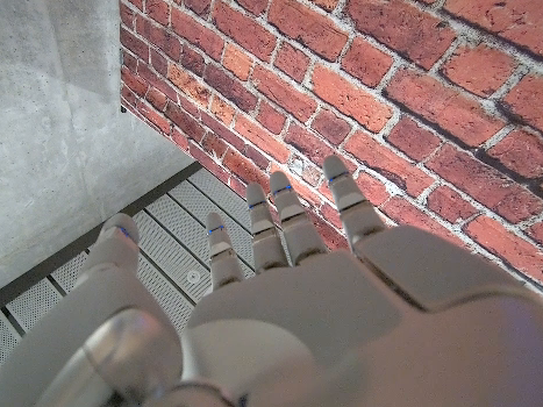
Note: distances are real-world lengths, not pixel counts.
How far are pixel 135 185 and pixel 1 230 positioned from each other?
660 mm

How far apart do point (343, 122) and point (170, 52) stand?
54.5cm

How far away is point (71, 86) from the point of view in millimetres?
839

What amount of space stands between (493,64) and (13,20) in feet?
3.555

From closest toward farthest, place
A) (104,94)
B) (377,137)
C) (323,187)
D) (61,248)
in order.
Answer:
(377,137) → (323,187) → (104,94) → (61,248)

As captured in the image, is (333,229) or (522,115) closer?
(522,115)

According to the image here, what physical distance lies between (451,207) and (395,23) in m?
0.352

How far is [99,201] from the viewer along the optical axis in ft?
4.156

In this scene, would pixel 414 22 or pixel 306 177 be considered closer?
pixel 414 22

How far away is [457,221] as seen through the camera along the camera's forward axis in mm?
613

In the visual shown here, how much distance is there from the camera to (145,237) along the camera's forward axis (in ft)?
4.602

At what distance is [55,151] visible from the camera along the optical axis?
910mm

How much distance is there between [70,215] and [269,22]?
1.206 m

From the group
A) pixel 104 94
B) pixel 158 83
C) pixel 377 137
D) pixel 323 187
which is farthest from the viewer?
pixel 104 94

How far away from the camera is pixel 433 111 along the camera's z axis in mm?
532

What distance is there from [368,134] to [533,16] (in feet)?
0.836

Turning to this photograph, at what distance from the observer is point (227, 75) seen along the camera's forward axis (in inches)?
27.37

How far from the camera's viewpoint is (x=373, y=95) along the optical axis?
0.561 meters

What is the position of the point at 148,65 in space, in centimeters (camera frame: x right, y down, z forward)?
(-41.7, -42.7, 82.4)

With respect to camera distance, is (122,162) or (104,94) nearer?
(104,94)

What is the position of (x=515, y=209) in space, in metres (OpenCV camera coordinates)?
(0.442, 0.012, 0.556)

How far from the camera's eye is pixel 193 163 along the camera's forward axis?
6.152 feet

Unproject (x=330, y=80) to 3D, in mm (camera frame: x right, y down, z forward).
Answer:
(120, -240, 583)
